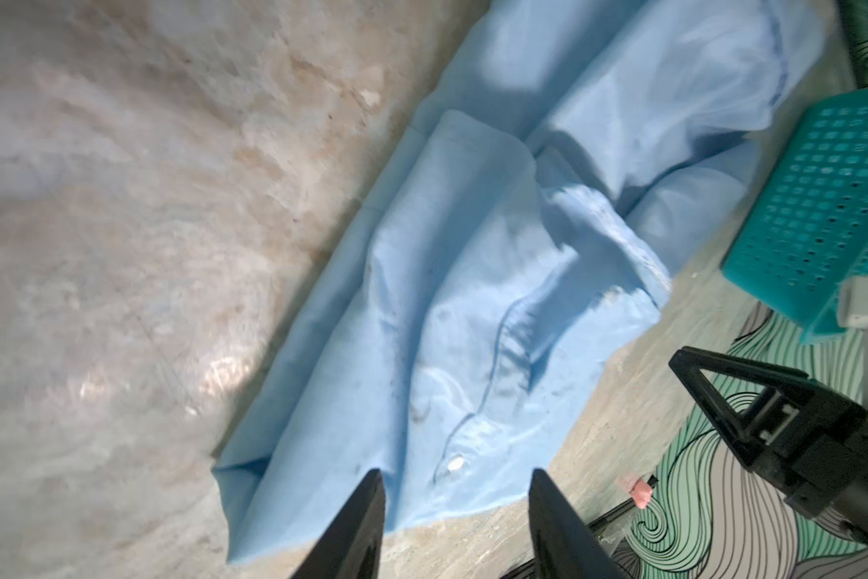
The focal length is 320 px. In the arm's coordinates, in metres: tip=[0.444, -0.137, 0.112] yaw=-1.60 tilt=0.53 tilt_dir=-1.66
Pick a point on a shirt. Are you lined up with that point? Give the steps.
Shirt: pixel (452, 300)
Going straight down, the gripper lands at: (379, 355)
Offset right in the picture ~ 0.028 m
Offset up in the picture ~ 0.027 m
Picture right, in the arm's axes = (cos(yaw), sin(yaw)) = (cos(-1.60), sin(-1.60)) = (-0.029, -1.000)
Picture up, in the arm's axes = (-sin(yaw), cos(yaw)) = (1.000, -0.029)
Move = offset right * picture right + offset up * picture up = 0.028 * (-0.029, -1.000) + 0.027 * (1.000, -0.029) = (0.026, -0.029) m
Target = tip + move = (0.444, -0.137) + (0.026, -0.029) = (0.470, -0.166) m
Length of the move = sqrt(0.026**2 + (-0.029)**2) = 0.039 m
Lined up (within 0.02 m)? 0.039 >= 0.02, so no
